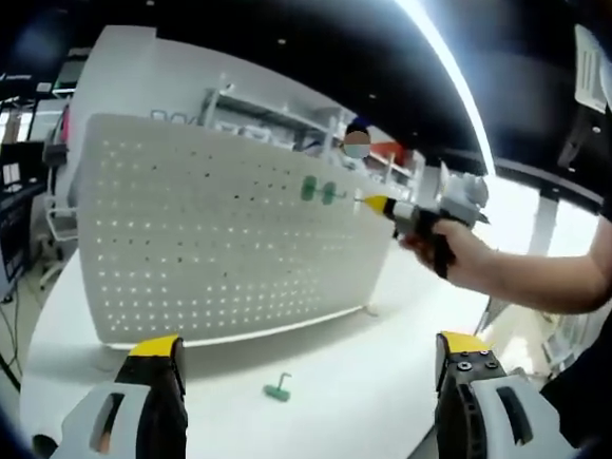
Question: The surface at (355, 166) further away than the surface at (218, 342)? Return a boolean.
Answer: True

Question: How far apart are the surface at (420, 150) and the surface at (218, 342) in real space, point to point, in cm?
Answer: About 547 centimetres.

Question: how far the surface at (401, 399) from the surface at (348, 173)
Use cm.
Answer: ~47 centimetres

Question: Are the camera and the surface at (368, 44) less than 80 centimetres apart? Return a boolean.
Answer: False

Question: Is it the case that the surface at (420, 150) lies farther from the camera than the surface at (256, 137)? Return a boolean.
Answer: True

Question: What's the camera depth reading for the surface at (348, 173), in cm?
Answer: Approximately 45 centimetres.

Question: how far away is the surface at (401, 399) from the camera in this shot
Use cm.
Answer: Roughly 31 centimetres.

